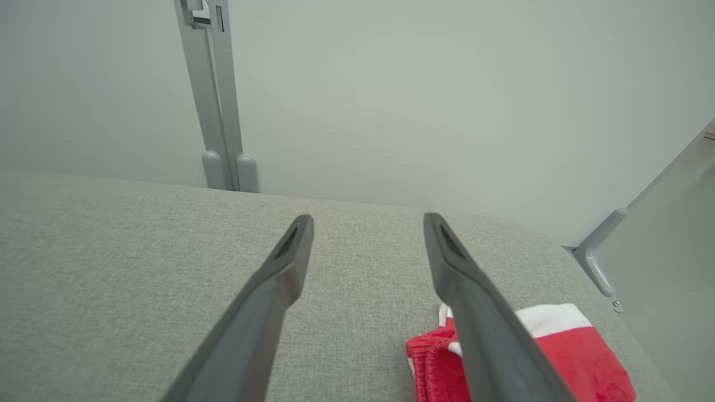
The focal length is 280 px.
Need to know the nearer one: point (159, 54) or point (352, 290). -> Point (352, 290), by the look of it.
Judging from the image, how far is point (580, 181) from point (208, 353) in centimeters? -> Roughly 85.2 cm in a straight line.
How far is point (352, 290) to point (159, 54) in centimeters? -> Close to 49.4 cm.
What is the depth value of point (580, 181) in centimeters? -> The camera is 67.1 cm from point (580, 181).
